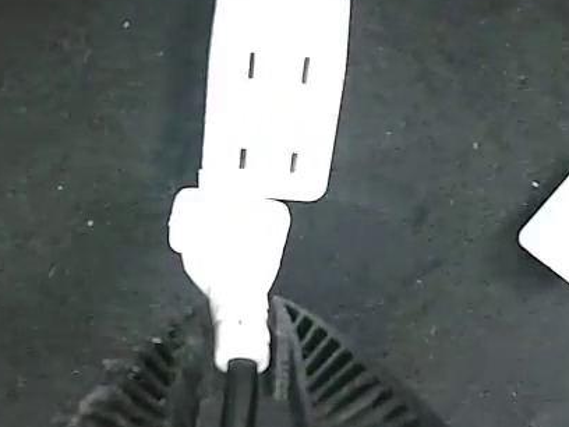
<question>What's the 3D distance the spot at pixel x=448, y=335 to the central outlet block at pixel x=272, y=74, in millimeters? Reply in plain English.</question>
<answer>Around 107 mm, point to point.</answer>
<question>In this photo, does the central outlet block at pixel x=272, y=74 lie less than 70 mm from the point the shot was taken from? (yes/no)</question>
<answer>No</answer>
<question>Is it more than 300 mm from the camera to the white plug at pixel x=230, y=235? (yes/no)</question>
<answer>No</answer>
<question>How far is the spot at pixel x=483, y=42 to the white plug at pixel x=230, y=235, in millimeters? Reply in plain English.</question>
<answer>~83 mm</answer>
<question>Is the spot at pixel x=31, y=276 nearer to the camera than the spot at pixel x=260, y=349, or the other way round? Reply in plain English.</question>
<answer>Closer: the spot at pixel x=260, y=349</answer>
